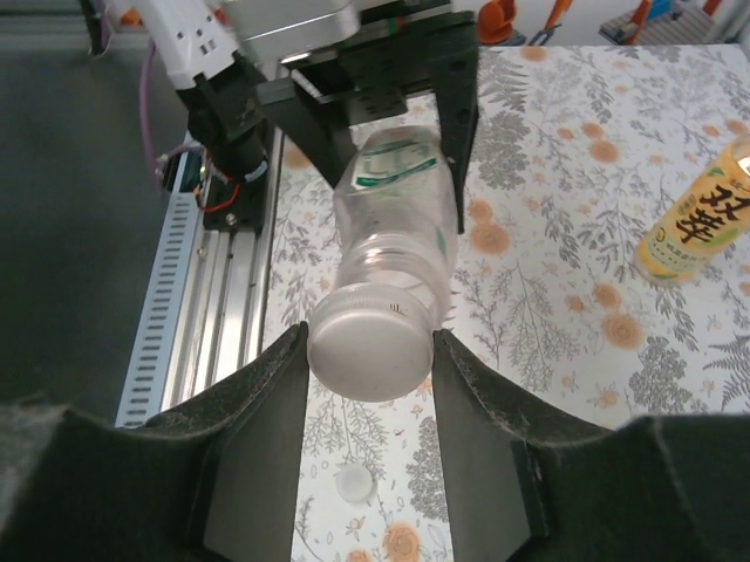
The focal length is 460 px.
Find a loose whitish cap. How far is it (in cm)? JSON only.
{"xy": [353, 481], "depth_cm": 41.3}
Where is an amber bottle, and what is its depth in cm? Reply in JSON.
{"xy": [702, 217], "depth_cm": 41.7}
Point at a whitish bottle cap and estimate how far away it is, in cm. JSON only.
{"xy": [366, 350], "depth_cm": 13.7}
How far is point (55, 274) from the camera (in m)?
0.518
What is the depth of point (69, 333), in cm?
48.3
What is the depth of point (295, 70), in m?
0.223
